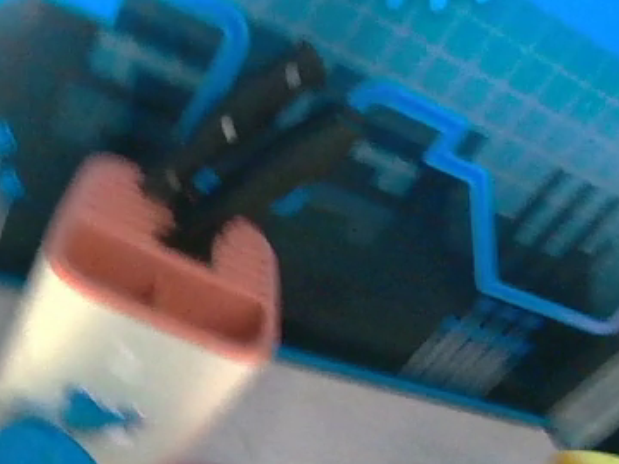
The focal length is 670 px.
Q1. Determine the additional camera distance of point (521, 337) over point (12, 208).
A1. Approx. 28.1 cm

Q2. I'm trying to tell which is farther from the camera, point (105, 402) or point (131, 81).
A2. Point (131, 81)

Q3. Seen from the camera, which is farther off, point (121, 61) or point (361, 303)?
A3. Point (361, 303)

Q4. At what distance from the camera does point (36, 348) appear?
A4. Approx. 33.9 cm

Q5. Distance of point (105, 402) relative to point (12, 208)?
A5. Approx. 26.9 cm

Q6. Q: distance between point (521, 337) and point (36, 348)?
A6. Approx. 63.4 cm

